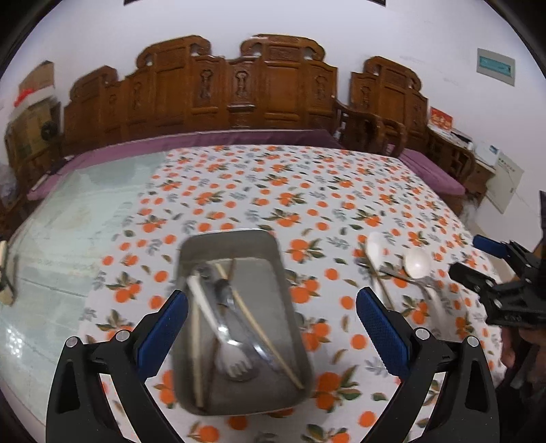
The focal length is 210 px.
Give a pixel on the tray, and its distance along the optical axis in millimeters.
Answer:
(239, 245), 278 millimeters

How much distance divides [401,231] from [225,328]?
0.366 metres

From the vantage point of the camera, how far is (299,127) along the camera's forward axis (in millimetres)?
1167

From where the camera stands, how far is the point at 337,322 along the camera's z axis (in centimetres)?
23.3

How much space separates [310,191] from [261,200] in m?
0.114

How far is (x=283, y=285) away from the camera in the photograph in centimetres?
25.0

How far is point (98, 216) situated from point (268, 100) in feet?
3.618

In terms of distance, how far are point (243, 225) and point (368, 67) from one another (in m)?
1.429

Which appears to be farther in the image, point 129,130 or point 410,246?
point 129,130

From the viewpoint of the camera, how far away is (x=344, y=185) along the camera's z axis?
47.6cm

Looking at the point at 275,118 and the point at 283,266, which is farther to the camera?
the point at 275,118

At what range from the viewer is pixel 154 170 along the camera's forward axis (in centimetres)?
49.5

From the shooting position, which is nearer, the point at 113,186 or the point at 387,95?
the point at 113,186

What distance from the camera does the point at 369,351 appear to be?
0.662 feet

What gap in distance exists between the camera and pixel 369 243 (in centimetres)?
30.5

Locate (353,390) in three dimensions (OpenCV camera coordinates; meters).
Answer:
(0.088, 0.173, 0.168)

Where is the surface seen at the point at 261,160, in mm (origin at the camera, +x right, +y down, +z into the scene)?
(-29, -195, 548)

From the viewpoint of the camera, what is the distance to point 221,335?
8.21 inches

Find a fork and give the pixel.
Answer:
[232, 354]
